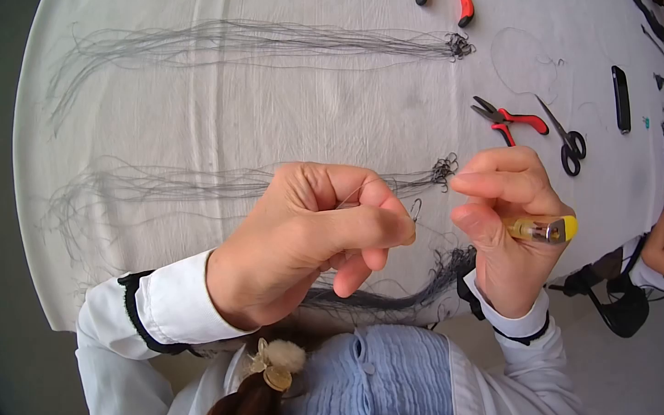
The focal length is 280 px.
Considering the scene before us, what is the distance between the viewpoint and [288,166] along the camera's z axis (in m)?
0.146

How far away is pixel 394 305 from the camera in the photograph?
0.921ft

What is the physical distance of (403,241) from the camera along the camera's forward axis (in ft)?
0.414

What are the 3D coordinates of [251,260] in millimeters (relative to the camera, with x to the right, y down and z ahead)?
(-34, 22, 114)

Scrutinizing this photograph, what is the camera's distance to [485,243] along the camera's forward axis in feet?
0.417

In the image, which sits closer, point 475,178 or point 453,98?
point 475,178

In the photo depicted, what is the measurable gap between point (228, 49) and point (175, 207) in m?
0.149

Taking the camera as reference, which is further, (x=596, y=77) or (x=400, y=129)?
(x=596, y=77)

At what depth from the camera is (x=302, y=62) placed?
0.741 feet

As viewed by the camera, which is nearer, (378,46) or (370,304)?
(378,46)

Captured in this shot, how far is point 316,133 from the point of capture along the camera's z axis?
0.789 ft

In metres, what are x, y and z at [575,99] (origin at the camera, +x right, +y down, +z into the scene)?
(0.362, -0.160, 0.284)

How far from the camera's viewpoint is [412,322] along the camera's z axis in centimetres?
29.1

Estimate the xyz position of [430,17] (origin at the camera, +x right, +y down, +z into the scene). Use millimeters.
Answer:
(96, -197, 233)

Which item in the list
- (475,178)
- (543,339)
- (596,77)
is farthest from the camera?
(596,77)

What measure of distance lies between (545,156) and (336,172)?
313 mm

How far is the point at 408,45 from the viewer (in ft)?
0.774

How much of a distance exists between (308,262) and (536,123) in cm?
31.8

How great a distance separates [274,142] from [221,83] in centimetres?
7.3

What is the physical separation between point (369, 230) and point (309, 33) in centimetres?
20.3

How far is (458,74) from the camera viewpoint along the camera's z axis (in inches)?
9.77

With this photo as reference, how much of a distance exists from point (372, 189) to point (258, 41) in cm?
18.1

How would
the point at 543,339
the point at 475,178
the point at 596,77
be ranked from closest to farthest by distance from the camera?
the point at 475,178 < the point at 543,339 < the point at 596,77
